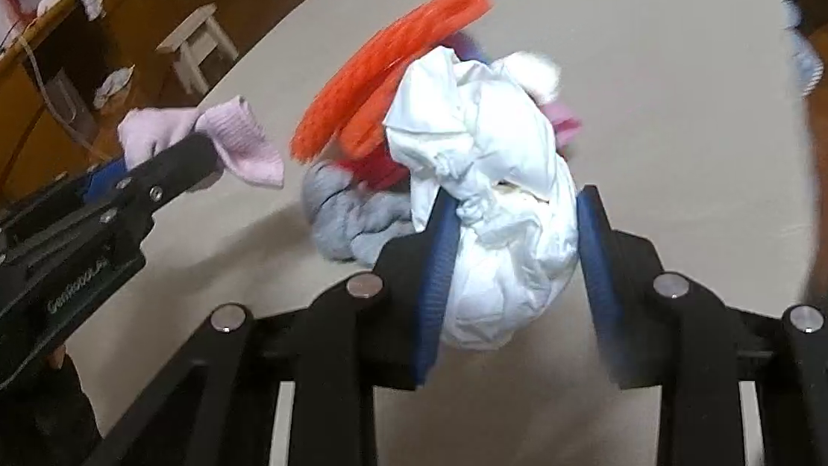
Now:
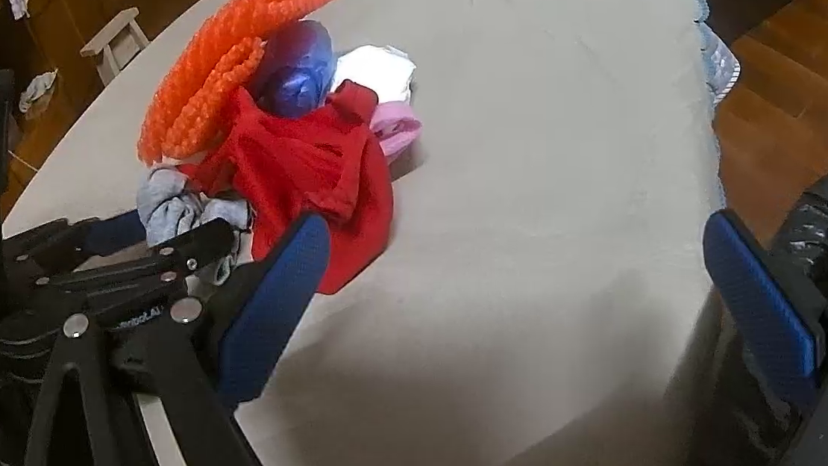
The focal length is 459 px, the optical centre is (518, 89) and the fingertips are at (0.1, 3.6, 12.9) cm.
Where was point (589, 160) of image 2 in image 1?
[718, 153]
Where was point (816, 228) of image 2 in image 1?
out of view
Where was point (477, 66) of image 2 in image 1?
[609, 69]
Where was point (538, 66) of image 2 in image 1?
[663, 70]
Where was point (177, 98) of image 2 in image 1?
[343, 101]
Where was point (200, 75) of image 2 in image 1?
[371, 80]
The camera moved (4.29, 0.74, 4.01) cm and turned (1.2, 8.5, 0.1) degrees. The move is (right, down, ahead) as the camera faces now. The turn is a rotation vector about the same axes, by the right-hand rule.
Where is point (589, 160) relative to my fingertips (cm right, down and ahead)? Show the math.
In image 1: (718, 153)
Lens distortion: too large to triangulate
Estimated depth ≈ 22.2 cm
Right of the camera = (x - centre x) · depth / focal length = (589 - 518) · 22.2 / 459 = 3.4 cm
Down from the camera = (y - centre y) · depth / focal length = (160 - 89) · 22.2 / 459 = 3.4 cm
Offset = (right, down, depth) - fingertips = (3.4, 3.4, 22.2) - (0.1, 3.6, 12.9) = (3.3, -0.2, 9.3) cm
Between the fingers? no
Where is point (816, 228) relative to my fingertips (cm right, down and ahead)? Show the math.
In image 1: out of view, so can't triangulate
Estimated depth ≈ 14.3 cm
Right of the camera ≈ 11.5 cm
Down from the camera ≈ 5.4 cm
Offset = (right, down, depth) - fingertips = (11.5, 5.4, 14.3) - (0.1, 3.6, 12.9) = (11.4, 1.8, 1.4) cm
Between the fingers? no
